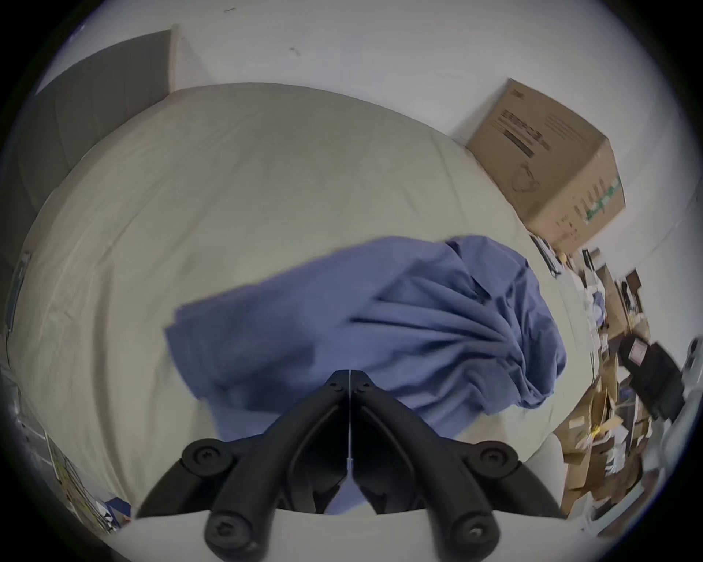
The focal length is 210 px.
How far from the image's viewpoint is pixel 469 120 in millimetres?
724

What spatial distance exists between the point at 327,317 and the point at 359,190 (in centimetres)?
20.8

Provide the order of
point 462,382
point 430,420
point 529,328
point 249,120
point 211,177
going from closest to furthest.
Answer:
point 430,420 < point 462,382 < point 211,177 < point 529,328 < point 249,120

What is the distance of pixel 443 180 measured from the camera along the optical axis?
42.4 cm

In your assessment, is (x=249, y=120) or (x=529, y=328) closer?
(x=529, y=328)

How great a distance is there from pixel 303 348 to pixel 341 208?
0.593 feet

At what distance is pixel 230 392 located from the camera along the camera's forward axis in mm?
125

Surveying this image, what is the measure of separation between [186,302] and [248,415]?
110 millimetres

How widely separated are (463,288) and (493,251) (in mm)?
107

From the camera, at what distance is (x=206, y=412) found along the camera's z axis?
113mm

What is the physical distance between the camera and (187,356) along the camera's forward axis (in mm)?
121

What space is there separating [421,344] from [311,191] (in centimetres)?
22.8

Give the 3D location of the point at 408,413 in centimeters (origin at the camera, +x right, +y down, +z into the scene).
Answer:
(2.1, 4.9, 6.5)

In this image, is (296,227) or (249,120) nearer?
(296,227)

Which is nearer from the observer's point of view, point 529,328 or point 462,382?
point 462,382

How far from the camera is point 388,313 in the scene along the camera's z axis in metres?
0.192

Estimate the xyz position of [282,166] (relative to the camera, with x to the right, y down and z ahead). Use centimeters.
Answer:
(-10.4, -17.2, 26.8)

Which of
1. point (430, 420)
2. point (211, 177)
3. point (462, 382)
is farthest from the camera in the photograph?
point (211, 177)

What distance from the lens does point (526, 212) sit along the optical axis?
0.549 meters

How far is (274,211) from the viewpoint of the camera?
223mm

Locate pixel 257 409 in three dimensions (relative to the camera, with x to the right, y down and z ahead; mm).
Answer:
(-70, 95, 125)

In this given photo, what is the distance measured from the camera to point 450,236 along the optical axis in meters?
0.311

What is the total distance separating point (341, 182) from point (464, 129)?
0.988 metres
